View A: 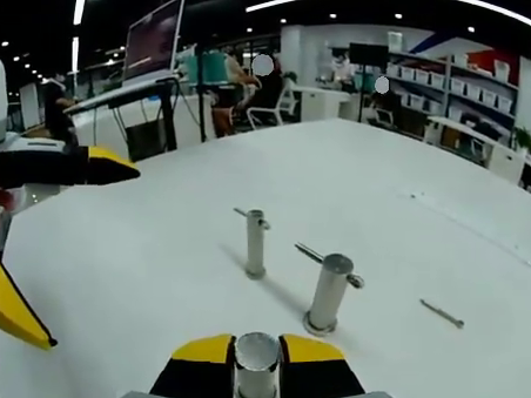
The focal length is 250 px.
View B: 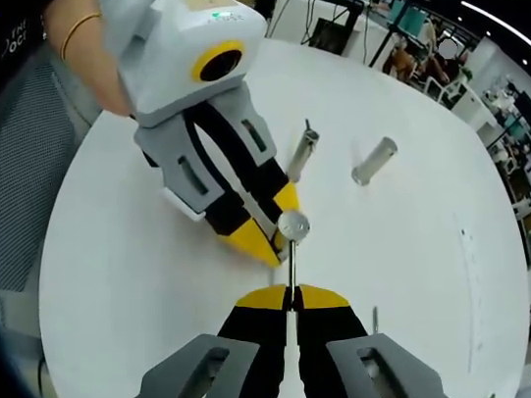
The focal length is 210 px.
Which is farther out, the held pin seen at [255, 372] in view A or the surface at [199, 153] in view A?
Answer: The surface at [199, 153] in view A.
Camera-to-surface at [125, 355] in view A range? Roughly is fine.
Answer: 132 millimeters.
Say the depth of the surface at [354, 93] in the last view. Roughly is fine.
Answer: 335 millimeters.
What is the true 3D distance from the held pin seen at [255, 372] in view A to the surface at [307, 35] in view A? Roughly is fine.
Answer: 6709 millimeters.
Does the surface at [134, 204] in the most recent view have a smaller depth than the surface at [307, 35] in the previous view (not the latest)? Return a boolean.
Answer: True
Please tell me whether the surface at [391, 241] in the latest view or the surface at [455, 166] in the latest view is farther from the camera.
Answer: The surface at [455, 166] in the latest view.
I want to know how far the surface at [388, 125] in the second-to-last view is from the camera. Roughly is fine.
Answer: 3932 millimeters.
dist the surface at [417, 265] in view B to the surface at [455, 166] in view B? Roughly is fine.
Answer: 309 millimeters.
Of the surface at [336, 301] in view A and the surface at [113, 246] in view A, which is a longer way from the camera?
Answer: The surface at [113, 246] in view A.
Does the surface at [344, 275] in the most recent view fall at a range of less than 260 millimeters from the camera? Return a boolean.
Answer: True
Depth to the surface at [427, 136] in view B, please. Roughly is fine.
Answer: 333 millimeters.
